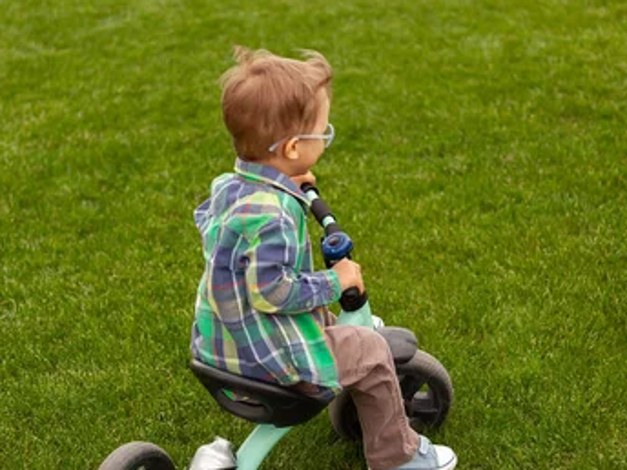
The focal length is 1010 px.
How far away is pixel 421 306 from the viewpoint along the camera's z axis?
5.51 m

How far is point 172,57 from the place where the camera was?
942 centimetres

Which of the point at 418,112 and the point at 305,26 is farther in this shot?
the point at 305,26

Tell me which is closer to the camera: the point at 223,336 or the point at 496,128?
the point at 223,336

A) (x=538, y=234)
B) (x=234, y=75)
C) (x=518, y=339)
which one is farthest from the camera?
(x=538, y=234)

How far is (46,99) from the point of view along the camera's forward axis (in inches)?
340

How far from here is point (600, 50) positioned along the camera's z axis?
28.4ft

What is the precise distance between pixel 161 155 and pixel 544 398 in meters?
3.85

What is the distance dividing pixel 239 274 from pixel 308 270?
344mm

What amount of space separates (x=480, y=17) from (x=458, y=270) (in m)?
4.67

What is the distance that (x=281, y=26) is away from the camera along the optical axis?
10036 mm

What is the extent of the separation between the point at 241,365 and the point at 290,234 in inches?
20.8

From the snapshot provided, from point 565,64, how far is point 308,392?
5.63 meters

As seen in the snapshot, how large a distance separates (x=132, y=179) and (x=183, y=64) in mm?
2364

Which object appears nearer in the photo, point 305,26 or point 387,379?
point 387,379

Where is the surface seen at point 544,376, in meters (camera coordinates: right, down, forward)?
(1.10, 0.67, 4.83)

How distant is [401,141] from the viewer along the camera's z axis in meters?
7.53

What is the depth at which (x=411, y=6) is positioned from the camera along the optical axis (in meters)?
10.3

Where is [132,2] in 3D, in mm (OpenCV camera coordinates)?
(-1956, -2504, 10936)

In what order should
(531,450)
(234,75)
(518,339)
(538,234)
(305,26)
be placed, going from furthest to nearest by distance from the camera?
(305,26)
(538,234)
(518,339)
(531,450)
(234,75)

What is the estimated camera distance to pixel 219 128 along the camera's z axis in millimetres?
7971

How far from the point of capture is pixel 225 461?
3.72 m

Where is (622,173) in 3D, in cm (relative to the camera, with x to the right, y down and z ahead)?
(202, -40, 665)
